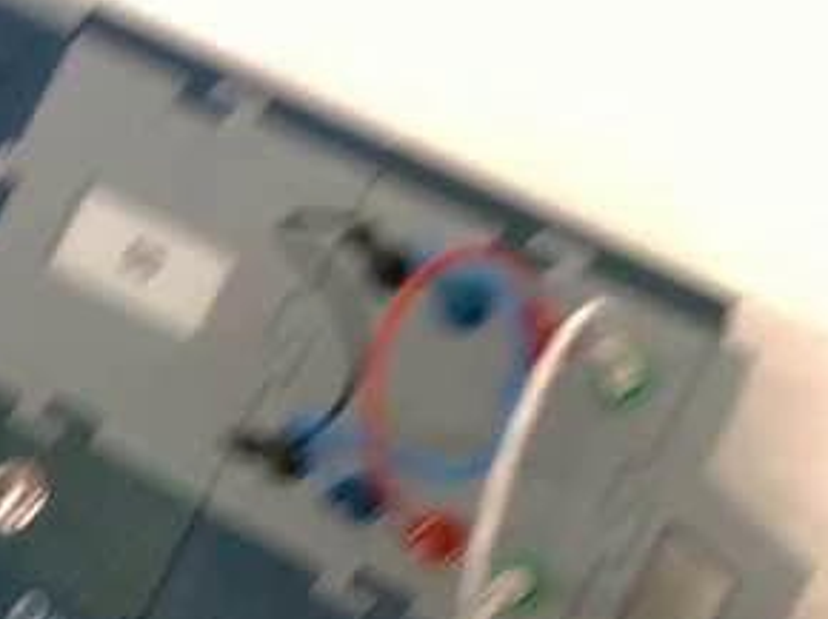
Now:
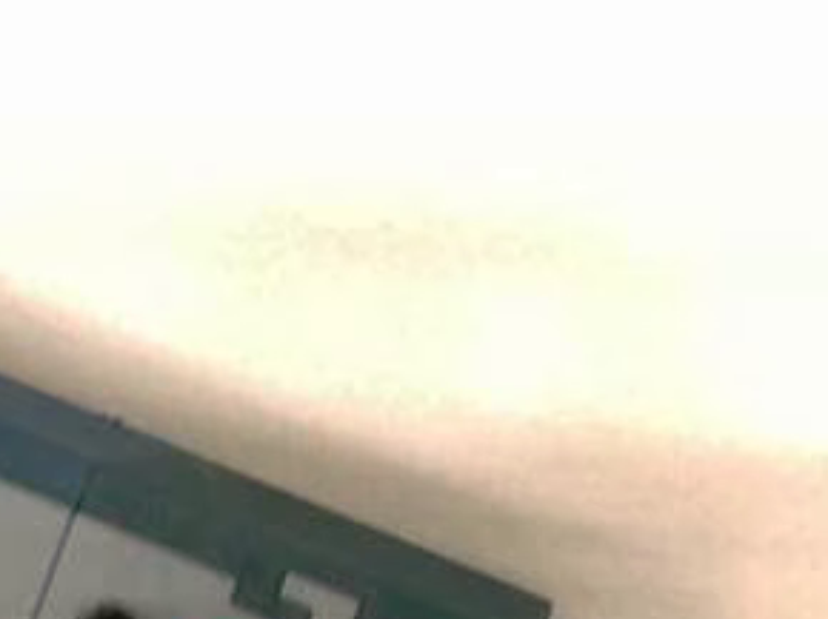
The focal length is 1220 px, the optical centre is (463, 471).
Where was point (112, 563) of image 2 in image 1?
[404, 209]
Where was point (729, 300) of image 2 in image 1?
out of view
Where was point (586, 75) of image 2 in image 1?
out of view
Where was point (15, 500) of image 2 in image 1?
[332, 163]
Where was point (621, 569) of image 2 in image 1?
[782, 337]
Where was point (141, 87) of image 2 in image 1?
out of view
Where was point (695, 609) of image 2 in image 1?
out of view
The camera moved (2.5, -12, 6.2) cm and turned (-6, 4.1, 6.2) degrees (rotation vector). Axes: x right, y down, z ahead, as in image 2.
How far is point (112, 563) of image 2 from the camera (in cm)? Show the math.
In image 1: (404, 209)
Lens distortion: small
Corrected for the turn = (404, 209) rotated by (6, -4.1, -6.2) degrees = (277, 83)
Shift in y = 83 - 563 = -480 px
Pixels from centre = 83 - 471 = -388 px
Depth = (focal length * move down - pixels from centre * move ahead) / shift = (1220 * (-12) - (-388) * 6.2) / (-480) = (-14640 - (-2405.6)) / (-480) = -12234.4 / (-480) = 25.5 cm
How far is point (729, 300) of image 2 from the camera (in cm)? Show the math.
In image 1: out of view, so can't triangulate
Depth by eye: about 32.2 cm
